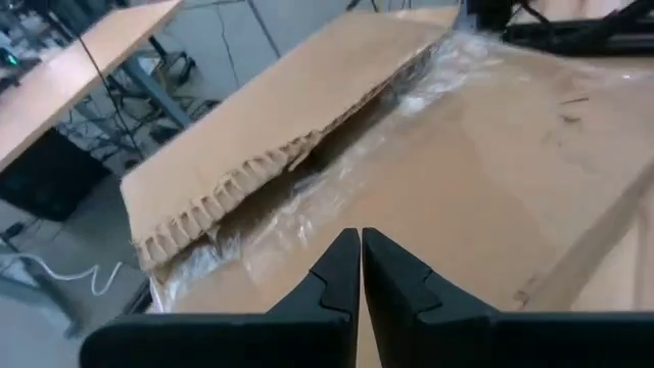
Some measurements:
Q1. From the camera, how far is the spot at (427, 273)? In inches, please.
A1. 2.8 inches

Q2. In three-dimensional space, how far apart are the spot at (120, 177) and the spot at (152, 318)? In inches, please.
A2. 100.2 inches

Q3. How far into the scene is the spot at (120, 177), counting from the camera? In inches, please.
A3. 85.7 inches

Q4. The spot at (66, 320) and the spot at (394, 333): distance? In inches, please.
A4. 77.2 inches

Q5. So which is further, the spot at (66, 320) or the spot at (50, 200)?
A5. the spot at (50, 200)

Q6. Depth estimate for the spot at (152, 318), please. In inches, please.
A6. 1.4 inches

